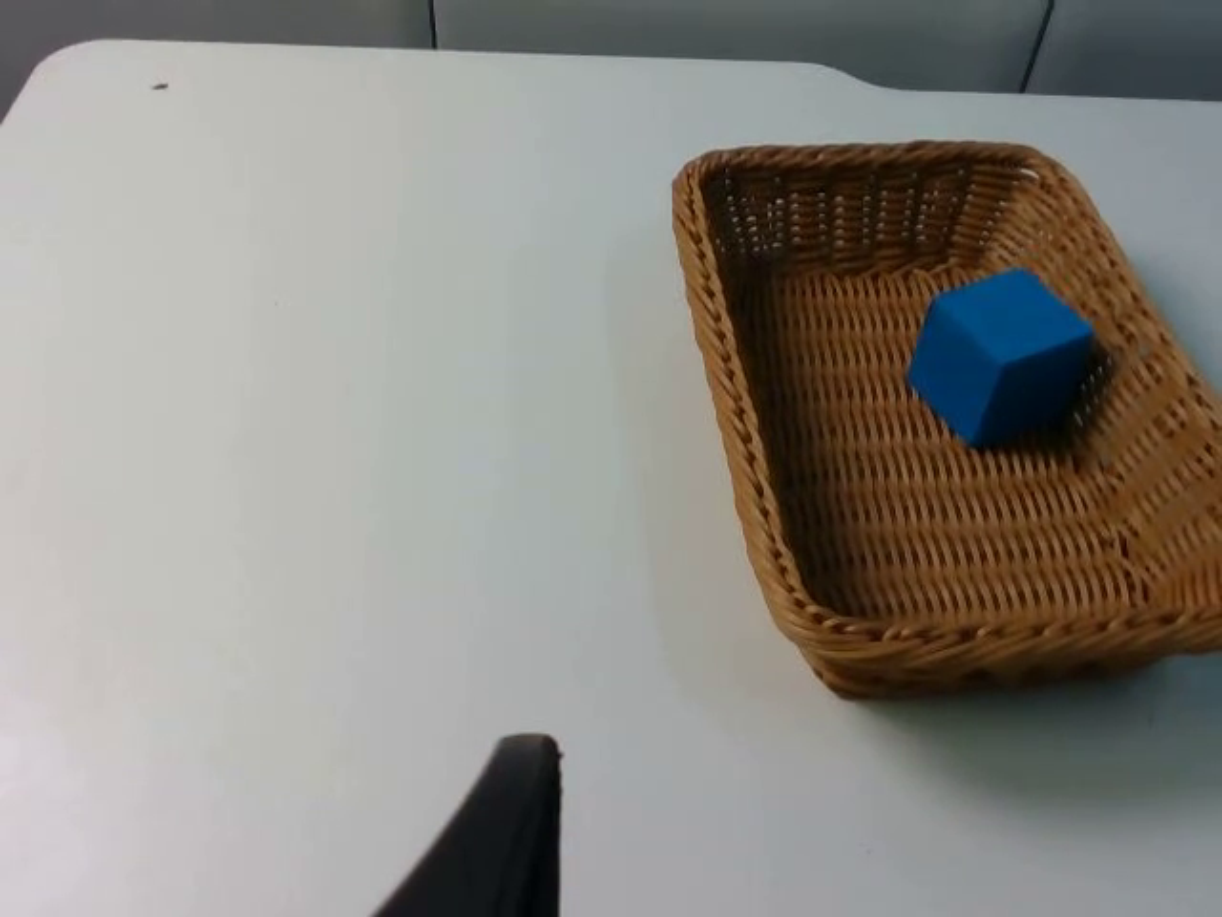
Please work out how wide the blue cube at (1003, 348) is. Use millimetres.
Somewhere near 79 millimetres.
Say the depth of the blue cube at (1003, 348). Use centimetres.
It's roughly 49.5 centimetres from the lens.
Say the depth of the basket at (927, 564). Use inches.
Approximately 19.4 inches.
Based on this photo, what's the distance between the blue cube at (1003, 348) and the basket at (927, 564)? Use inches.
That's roughly 3.8 inches.
